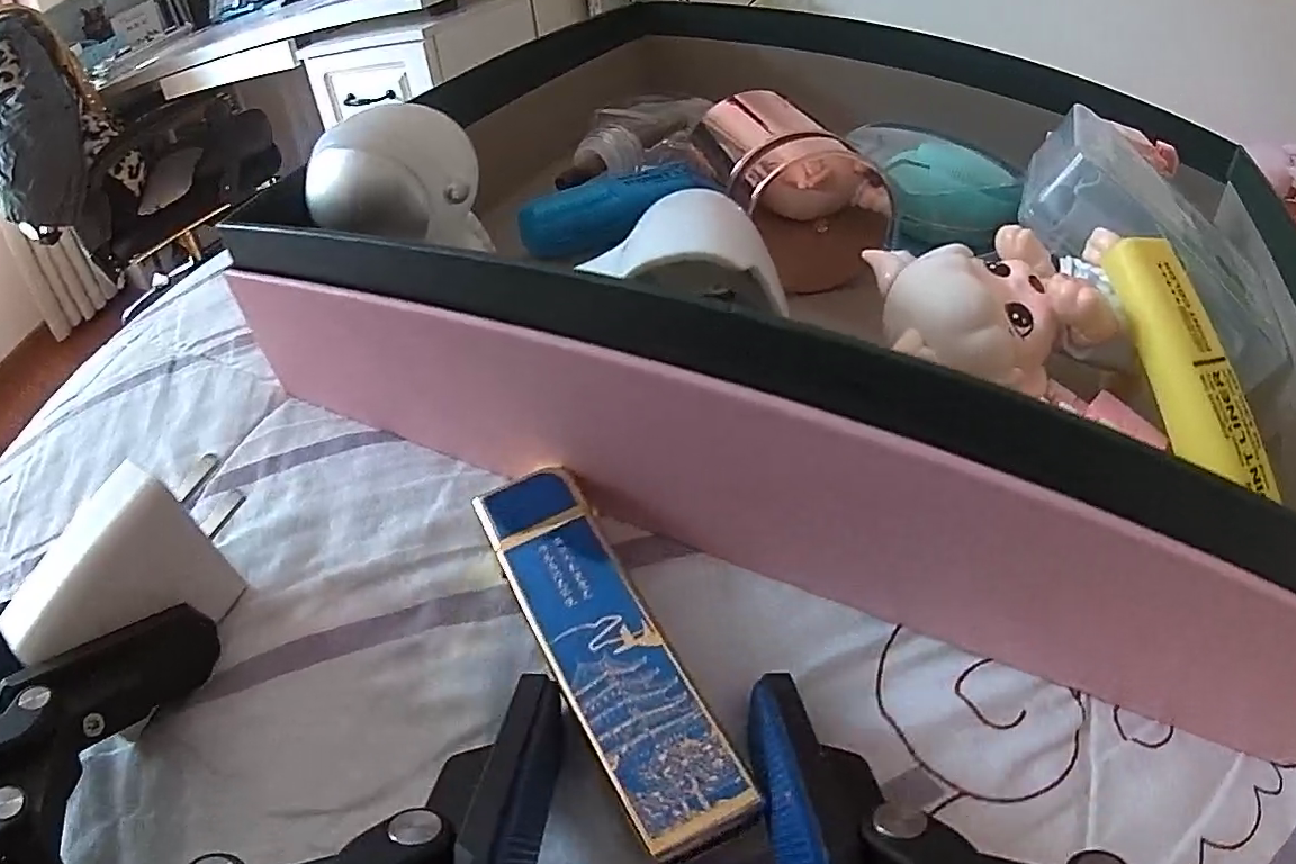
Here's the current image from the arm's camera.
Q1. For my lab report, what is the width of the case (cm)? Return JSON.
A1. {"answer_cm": 1.9}

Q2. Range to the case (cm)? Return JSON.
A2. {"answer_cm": 11.5}

